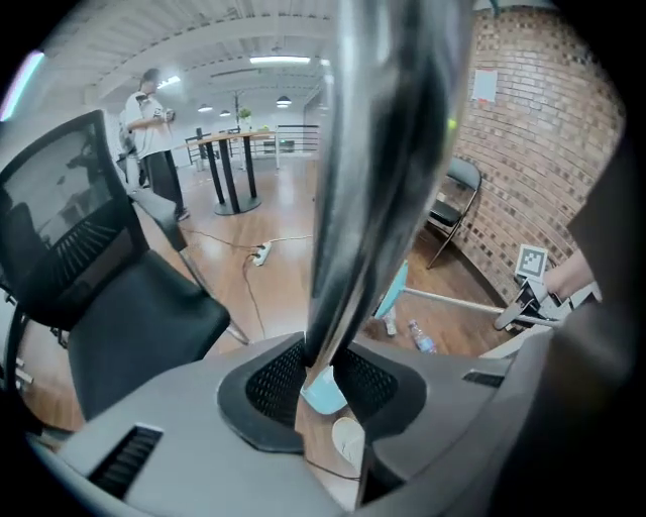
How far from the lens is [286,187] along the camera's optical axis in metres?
2.046

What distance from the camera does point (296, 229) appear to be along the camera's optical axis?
4.202 ft

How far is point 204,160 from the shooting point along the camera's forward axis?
320.3 centimetres

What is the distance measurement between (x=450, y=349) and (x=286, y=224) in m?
1.485

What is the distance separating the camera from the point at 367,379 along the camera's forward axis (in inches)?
2.59

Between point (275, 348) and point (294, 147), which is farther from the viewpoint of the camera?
point (294, 147)

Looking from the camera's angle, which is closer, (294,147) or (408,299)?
(408,299)

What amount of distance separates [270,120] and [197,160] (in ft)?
7.290

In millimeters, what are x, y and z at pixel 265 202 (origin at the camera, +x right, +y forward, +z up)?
(-636, 1653, 607)

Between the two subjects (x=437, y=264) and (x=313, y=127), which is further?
(x=313, y=127)

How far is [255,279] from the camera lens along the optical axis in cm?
87.8

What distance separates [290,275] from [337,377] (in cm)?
85.7

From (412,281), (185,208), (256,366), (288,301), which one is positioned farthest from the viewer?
(185,208)

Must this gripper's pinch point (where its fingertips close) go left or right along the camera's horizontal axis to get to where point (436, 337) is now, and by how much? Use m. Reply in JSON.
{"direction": "right", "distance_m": 0.630}

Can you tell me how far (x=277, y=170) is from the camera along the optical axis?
2.765 metres

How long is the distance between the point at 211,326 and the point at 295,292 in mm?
589

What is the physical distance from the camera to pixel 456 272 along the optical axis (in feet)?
3.419

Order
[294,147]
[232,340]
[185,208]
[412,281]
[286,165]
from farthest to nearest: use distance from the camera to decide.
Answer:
1. [294,147]
2. [286,165]
3. [185,208]
4. [412,281]
5. [232,340]

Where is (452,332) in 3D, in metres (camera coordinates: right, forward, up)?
(0.775, 0.674, -0.459)

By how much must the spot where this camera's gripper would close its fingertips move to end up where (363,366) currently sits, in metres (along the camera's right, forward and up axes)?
(0.014, -0.042, -0.005)

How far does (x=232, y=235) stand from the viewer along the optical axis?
1169 millimetres

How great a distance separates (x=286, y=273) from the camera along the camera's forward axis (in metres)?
0.933

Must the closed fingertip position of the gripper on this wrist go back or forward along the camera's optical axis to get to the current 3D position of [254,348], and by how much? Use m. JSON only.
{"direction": "back", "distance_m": 0.036}

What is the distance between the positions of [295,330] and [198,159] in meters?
5.021

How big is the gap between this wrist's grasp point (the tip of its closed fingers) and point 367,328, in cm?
71.7

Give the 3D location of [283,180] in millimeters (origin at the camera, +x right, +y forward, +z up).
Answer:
(-613, 2283, 1210)

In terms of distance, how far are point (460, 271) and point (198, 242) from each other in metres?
2.268
